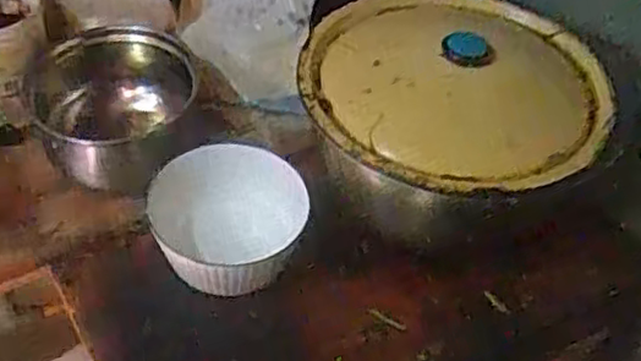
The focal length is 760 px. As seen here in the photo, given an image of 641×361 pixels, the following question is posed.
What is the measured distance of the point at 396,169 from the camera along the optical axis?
2.040 feet

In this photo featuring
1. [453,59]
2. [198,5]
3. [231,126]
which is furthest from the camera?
[198,5]

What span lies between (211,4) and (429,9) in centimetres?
28.7

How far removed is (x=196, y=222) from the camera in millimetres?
756

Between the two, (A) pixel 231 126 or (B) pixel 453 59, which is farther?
(A) pixel 231 126

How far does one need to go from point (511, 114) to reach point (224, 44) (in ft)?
1.220

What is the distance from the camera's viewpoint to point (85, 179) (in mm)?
737

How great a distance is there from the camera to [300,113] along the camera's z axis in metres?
0.833

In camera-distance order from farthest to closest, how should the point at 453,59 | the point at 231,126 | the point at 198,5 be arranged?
the point at 198,5, the point at 231,126, the point at 453,59

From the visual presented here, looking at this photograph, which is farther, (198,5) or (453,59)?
(198,5)

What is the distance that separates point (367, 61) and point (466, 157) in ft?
0.401

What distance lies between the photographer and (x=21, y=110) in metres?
0.789

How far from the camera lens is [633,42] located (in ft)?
2.320

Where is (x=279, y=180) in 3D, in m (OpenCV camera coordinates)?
(-0.042, 0.001, 0.749)

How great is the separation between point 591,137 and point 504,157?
7.3 centimetres

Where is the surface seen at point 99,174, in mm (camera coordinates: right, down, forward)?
(-219, -6, 738)

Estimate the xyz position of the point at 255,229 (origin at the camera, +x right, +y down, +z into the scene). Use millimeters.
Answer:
(-67, 49, 761)

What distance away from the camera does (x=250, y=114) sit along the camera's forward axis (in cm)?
83.0

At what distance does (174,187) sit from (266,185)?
0.091 m

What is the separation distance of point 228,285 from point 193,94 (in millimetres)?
257

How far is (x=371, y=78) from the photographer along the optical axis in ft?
2.200

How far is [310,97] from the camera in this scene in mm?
668
